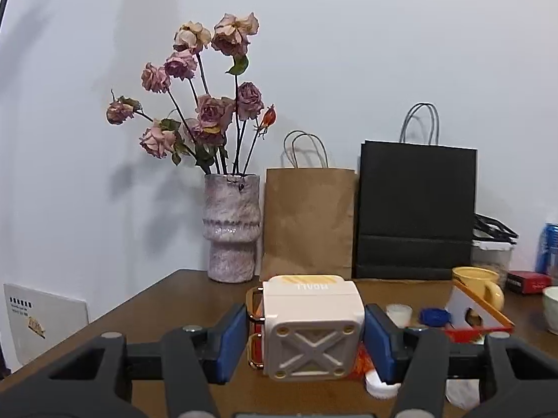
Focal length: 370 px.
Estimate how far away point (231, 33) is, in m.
0.556
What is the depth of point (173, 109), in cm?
89.5
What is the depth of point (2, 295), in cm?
102.3
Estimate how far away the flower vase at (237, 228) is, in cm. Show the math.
True span: about 12.8 cm
Edge pixels: (203, 228), (260, 228)
Apparent span = 260 - 203 = 57 px
Depth = focal length * true span / apparent span = 370 * 12.8 / 57 = 83.1 cm
